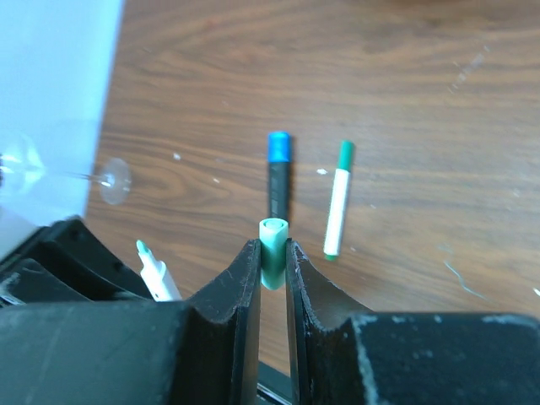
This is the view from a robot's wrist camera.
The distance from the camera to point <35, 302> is 17.1 centimeters.
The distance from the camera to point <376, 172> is 32.7 centimeters.
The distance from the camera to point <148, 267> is 16.7 centimeters.
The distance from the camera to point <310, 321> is 6.6 centimeters.
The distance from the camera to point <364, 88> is 34.0 centimeters.
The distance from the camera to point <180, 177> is 47.5 centimeters.
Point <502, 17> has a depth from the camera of 28.0 centimeters.
